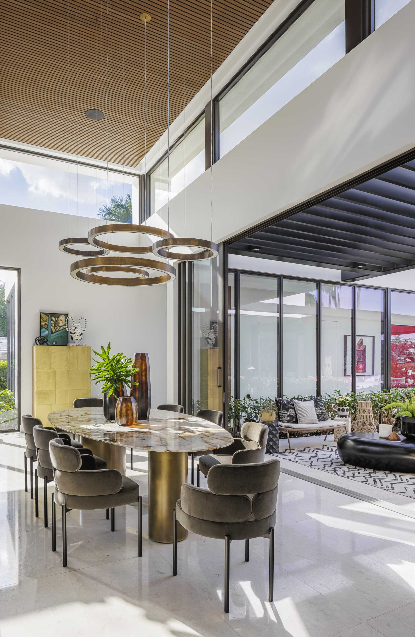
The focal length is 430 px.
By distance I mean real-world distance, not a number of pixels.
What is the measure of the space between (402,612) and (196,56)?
231 inches

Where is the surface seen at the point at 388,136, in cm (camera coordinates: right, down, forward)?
(135, -136, 325)

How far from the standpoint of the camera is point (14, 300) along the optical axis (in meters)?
7.89

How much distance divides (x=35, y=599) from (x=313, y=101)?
14.5ft

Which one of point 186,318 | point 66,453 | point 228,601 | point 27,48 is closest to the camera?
point 228,601

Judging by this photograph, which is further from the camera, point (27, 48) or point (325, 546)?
point (27, 48)

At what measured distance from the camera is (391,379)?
9773 mm

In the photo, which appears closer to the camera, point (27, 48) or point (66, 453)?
point (66, 453)

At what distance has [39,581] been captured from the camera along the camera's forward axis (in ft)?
8.71

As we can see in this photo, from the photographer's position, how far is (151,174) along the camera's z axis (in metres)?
8.65

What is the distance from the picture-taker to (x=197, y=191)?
6391 mm

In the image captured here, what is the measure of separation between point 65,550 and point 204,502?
1.10 meters

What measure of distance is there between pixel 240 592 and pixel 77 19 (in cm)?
559

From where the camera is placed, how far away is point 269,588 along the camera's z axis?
2.47m

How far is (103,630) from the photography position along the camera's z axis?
87.0 inches

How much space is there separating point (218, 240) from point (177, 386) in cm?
269

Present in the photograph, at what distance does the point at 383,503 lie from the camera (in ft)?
13.6

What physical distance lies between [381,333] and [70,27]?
8.14 metres

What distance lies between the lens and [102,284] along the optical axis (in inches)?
182

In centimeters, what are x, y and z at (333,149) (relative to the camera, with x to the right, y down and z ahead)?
(110, -147, 379)

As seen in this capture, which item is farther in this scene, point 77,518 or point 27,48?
point 27,48

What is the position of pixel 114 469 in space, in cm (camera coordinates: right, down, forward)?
(-62, 100, 288)

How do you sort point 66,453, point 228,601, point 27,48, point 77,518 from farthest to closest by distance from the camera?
point 27,48
point 77,518
point 66,453
point 228,601
